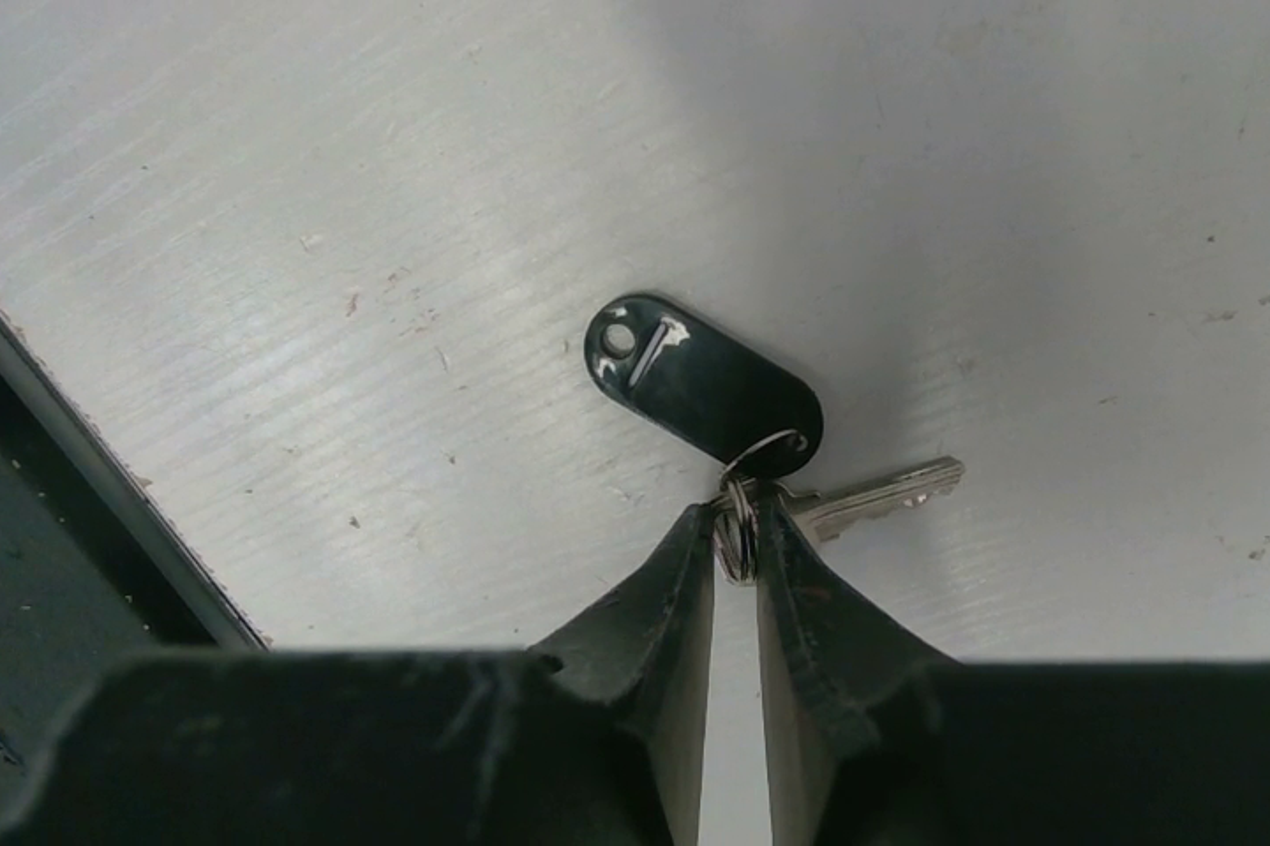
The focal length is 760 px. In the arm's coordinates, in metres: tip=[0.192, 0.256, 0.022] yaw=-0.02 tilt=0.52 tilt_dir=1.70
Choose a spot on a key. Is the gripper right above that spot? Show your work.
Key: at (874, 496)
Where the gripper would land: (734, 514)
Gap right in the picture ~ 0.027 m
Gap up in the picture ~ 0.004 m
Picture right, in the arm's axes = (cos(yaw), sin(yaw)) = (cos(-0.02), sin(-0.02)) = (1.000, -0.020)
Picture up, in the arm's axes = (-sin(yaw), cos(yaw)) = (0.020, 1.000)
Move = gap right * picture right + gap up * picture up = 0.027 * (1.000, -0.020) + 0.004 * (0.020, 1.000) = (0.027, 0.003) m
New position = tip + move = (0.192, 0.256) + (0.027, 0.003) = (0.219, 0.259) m
Distance to move = sqrt(0.027**2 + 0.003**2) = 0.027 m
Lined up (within 0.02 m)? 0.027 >= 0.02, so no
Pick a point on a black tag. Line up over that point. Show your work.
Black tag: at (706, 381)
Where the gripper would land: (734, 514)
Gap right in the picture ~ -0.006 m
Gap up in the picture ~ 0.028 m
Picture right, in the arm's axes = (cos(yaw), sin(yaw)) = (cos(-0.02), sin(-0.02)) = (1.000, -0.020)
Picture up, in the arm's axes = (-sin(yaw), cos(yaw)) = (0.020, 1.000)
Move = gap right * picture right + gap up * picture up = -0.006 * (1.000, -0.020) + 0.028 * (0.020, 1.000) = (-0.005, 0.028) m
New position = tip + move = (0.192, 0.256) + (-0.005, 0.028) = (0.187, 0.284) m
Distance to move = sqrt((-0.005)**2 + 0.028**2) = 0.028 m
Lined up to begin with (within 0.02 m)? 0.028 >= 0.02, so no
